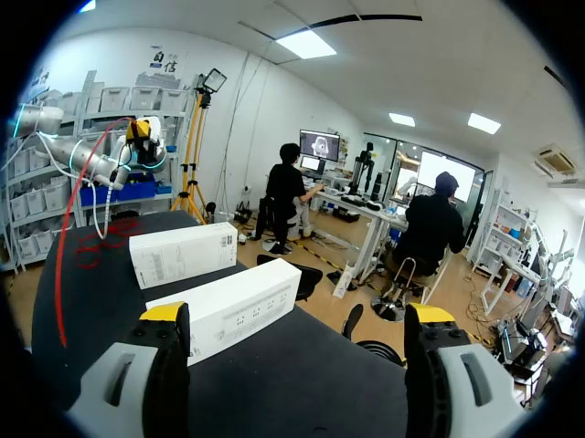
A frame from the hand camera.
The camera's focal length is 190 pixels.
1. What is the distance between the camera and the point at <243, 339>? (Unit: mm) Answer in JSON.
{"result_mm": 293}
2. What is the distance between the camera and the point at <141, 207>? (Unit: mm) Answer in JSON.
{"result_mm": 1736}
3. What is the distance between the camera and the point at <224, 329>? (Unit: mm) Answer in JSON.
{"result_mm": 247}
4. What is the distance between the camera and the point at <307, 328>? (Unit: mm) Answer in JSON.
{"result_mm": 353}
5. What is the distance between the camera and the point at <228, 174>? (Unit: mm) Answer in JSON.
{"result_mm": 2683}
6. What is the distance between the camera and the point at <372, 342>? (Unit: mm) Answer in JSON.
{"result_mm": 746}
